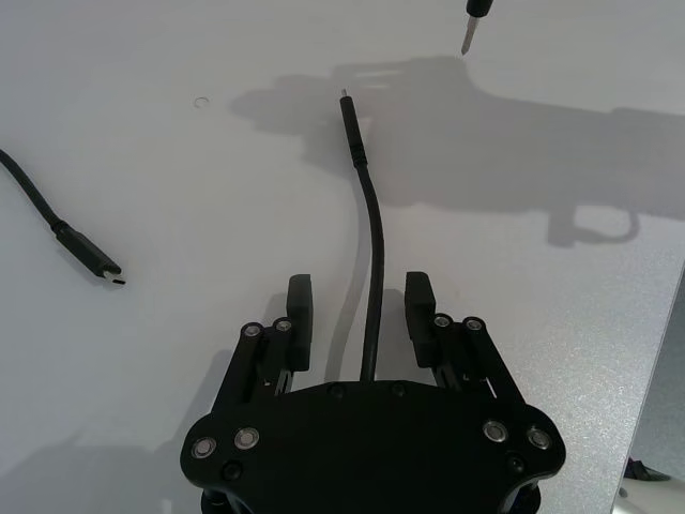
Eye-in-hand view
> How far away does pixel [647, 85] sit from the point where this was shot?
0.246 meters.
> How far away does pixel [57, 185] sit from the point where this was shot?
0.192 meters.
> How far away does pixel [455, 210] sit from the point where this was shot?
0.196 meters.
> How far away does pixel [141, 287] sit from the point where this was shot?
0.171 meters.
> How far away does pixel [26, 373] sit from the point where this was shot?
0.155 meters.
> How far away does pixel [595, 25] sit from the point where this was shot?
0.271 meters.
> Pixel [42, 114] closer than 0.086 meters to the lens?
No.
